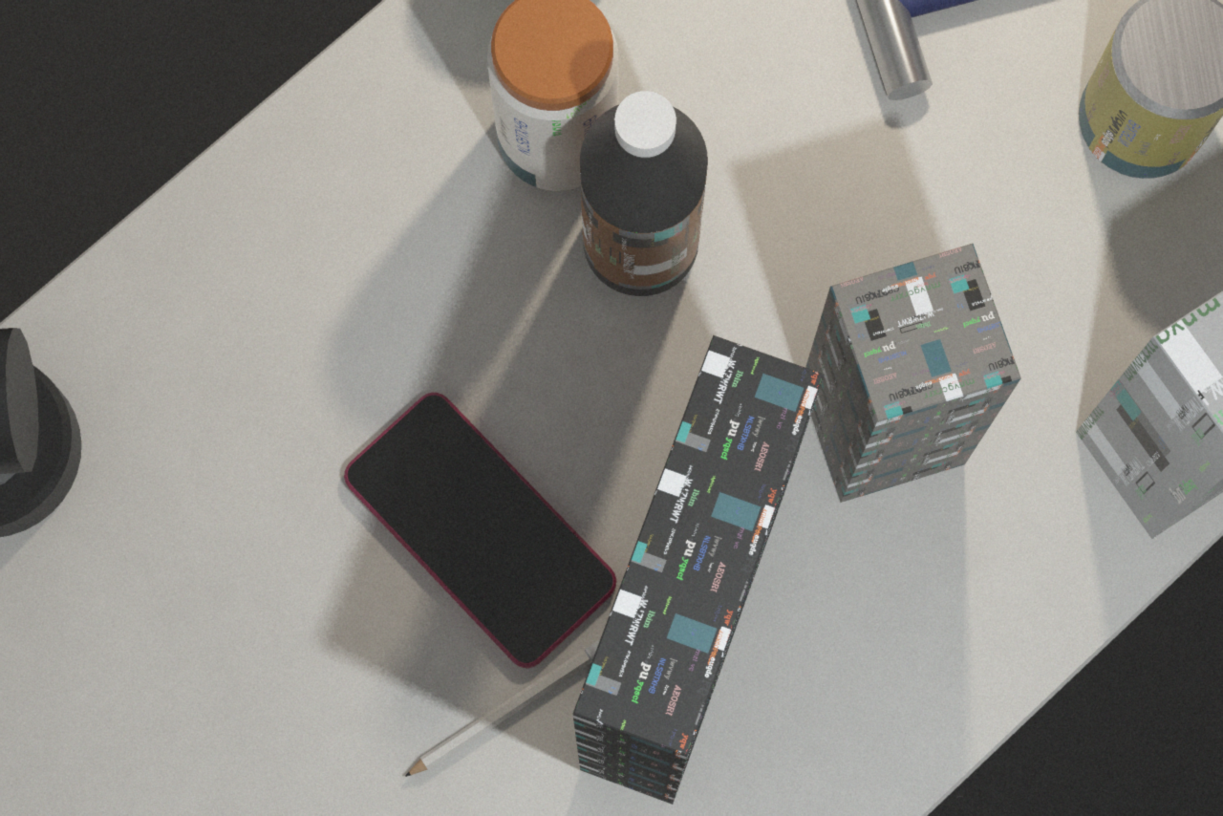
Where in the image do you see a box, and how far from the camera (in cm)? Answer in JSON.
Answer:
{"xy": [692, 569], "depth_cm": 114.1}

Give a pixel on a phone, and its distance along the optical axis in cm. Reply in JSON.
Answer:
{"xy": [481, 529], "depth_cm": 142.2}

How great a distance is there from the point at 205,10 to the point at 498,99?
1122 mm

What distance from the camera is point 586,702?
1128 mm

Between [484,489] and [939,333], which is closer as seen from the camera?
[939,333]

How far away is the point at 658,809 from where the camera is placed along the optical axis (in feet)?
4.579

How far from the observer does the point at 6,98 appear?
7.882 feet

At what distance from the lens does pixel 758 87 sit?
1489 millimetres

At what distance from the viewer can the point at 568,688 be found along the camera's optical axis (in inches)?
55.53

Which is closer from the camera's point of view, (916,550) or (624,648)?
(624,648)

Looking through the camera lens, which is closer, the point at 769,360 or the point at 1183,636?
the point at 769,360

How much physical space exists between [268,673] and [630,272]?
29.6 cm

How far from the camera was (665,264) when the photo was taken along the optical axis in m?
1.406

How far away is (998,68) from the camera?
4.893 feet

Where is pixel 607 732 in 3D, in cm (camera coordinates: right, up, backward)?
(-0.2, -14.5, -115.1)

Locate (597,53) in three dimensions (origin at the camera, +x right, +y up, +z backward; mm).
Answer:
(-7, 184, -1338)

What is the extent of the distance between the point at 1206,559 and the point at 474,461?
3.508 ft

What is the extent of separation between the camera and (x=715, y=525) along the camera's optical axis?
1145 mm

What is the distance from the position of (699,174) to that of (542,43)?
0.109 metres
